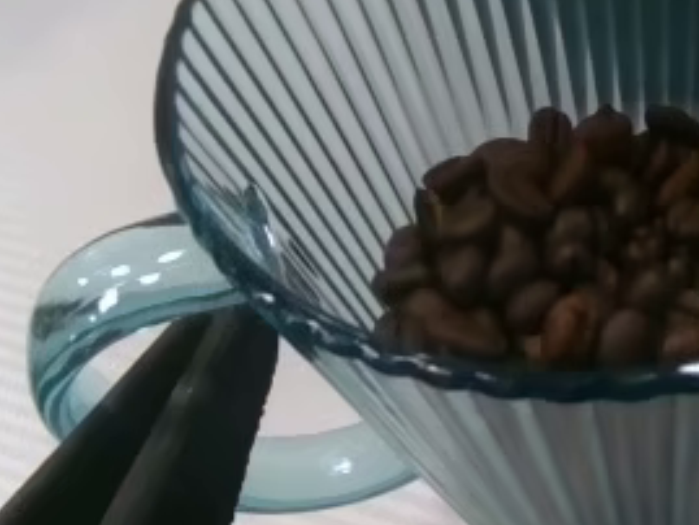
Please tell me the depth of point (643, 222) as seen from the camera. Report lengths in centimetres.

11.9 centimetres

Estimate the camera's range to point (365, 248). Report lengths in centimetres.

12.9 centimetres

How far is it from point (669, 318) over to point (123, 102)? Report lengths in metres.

0.208 metres

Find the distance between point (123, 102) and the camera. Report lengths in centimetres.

27.6 centimetres

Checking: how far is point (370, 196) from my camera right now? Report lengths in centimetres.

12.9 centimetres

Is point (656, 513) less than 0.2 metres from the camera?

yes

